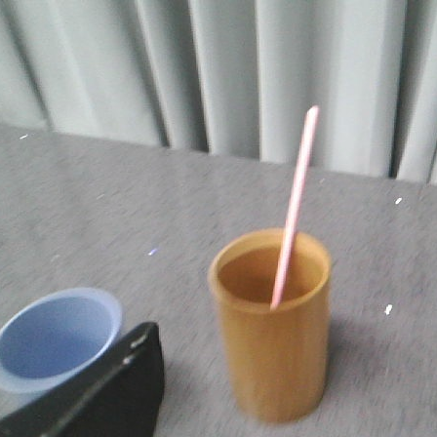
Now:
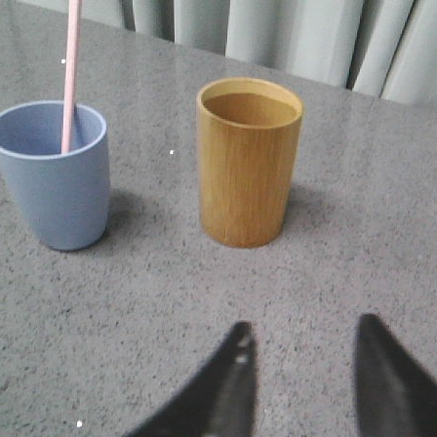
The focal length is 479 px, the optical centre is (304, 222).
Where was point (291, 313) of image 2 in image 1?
out of view
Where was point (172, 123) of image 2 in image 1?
[207, 255]
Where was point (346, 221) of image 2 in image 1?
[405, 364]
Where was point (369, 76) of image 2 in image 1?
[413, 162]
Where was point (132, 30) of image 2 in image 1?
[168, 147]
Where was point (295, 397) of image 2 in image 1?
out of view
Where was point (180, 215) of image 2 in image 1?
[217, 380]
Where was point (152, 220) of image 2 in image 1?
[184, 396]
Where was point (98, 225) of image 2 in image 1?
hidden
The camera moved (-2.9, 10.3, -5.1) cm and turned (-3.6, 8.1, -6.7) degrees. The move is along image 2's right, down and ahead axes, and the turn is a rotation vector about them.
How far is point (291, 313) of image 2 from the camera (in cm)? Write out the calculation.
Same point in image 1: out of view, so can't triangulate
Depth ≈ 38.8 cm
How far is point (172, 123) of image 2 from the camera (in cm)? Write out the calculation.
Same point in image 1: (207, 255)
Lens distortion: small
With the camera's turn undone = (207, 255) rotated by (3.6, -8.1, 6.7) degrees = (133, 210)
Disparity in y = 210 − 123 = 87 px
Pixels from centre = 210 − 222 = -12 px
Depth = (focal length × move down − pixels from centre × move ahead) / disparity = (479 × 10.3 − (-12) × (-5.1)) / 87 = (4933.7 − 61.2) / 87 = 4872.5 / 87 = 56.0 cm
